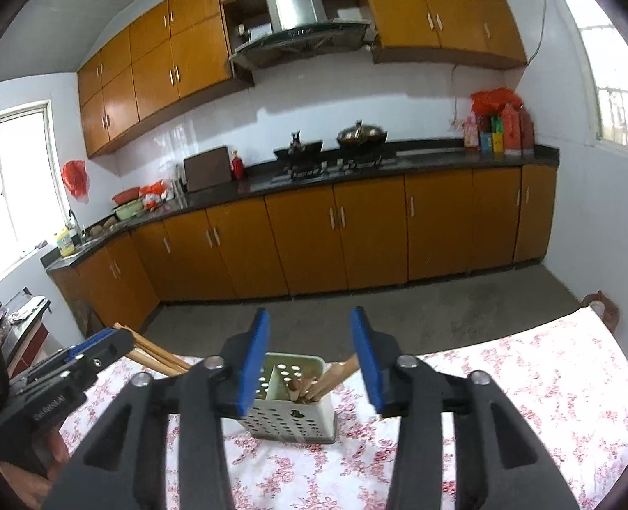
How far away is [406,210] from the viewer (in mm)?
1310

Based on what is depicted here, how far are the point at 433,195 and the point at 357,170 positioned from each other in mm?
443

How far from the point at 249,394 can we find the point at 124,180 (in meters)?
2.835

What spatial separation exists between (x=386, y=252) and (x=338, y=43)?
4.622ft

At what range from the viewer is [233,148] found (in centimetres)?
178.3

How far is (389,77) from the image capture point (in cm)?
142.9

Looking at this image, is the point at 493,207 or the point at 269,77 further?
the point at 269,77

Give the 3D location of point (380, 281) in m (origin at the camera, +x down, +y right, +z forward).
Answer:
(0.167, 0.418, 1.548)

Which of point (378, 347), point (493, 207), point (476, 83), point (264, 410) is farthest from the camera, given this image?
point (476, 83)

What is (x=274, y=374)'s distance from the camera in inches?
11.02

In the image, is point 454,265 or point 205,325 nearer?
point 454,265

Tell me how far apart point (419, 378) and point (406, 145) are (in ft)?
6.224

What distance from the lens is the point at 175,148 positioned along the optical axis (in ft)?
5.942

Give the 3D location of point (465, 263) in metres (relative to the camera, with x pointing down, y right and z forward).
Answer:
(0.058, 0.976, 1.423)

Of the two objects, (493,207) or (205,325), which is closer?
(493,207)

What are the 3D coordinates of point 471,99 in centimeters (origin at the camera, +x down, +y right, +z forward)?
(-119.0, 122.1, 138.7)

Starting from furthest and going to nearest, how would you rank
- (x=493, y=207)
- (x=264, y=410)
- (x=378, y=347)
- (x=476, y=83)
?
(x=476, y=83), (x=493, y=207), (x=264, y=410), (x=378, y=347)

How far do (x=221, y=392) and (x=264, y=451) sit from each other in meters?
0.326

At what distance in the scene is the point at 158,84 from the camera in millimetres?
1216

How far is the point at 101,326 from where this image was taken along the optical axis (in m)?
1.221

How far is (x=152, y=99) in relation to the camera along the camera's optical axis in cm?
127.3

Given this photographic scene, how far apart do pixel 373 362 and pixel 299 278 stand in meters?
1.517

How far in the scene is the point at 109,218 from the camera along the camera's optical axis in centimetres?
177.8
